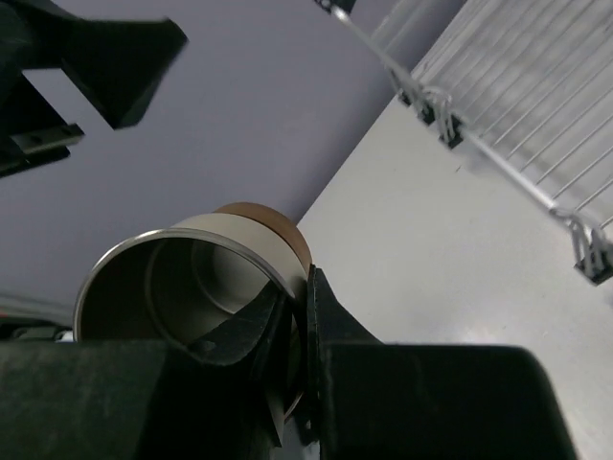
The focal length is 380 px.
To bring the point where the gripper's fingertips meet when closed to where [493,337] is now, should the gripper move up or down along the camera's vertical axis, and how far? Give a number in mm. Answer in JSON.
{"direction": "down", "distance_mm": 93}

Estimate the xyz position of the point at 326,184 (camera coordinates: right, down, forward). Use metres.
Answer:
(0.024, -0.087, 0.754)

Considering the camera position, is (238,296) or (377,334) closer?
(238,296)

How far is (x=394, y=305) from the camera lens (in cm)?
49.2

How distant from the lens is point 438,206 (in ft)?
1.617

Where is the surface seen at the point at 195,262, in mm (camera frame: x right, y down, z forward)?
(-54, 15, 171)

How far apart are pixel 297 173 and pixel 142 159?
10.68 inches

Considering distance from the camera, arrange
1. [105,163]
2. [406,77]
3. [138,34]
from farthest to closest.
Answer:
[105,163]
[406,77]
[138,34]

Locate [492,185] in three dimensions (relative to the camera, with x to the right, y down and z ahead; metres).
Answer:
(0.211, -0.050, 0.441)

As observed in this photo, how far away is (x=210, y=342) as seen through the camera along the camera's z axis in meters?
0.076

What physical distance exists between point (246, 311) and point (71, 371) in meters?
0.065

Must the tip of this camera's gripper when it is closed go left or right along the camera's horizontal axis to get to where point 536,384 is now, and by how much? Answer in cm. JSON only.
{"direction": "right", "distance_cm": 2.5}

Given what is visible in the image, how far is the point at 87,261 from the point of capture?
682mm

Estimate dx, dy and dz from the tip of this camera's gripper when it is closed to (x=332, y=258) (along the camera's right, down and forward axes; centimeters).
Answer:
(3.7, 3.1, 47.3)

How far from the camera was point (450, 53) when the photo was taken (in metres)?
0.575

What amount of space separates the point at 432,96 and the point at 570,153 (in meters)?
0.153

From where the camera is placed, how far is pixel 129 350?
0.034 m

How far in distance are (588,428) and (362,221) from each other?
37.2 centimetres

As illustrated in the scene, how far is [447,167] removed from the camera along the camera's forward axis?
50.3 centimetres

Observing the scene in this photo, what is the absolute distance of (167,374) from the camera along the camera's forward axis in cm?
3.3

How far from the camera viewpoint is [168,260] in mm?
157

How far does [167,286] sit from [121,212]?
56.2 centimetres

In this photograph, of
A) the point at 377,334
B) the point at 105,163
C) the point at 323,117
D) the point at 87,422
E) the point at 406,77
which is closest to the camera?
the point at 87,422

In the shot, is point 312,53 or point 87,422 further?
point 312,53

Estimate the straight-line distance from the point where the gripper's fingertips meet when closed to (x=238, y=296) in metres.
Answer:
0.045

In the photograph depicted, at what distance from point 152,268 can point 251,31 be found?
511mm
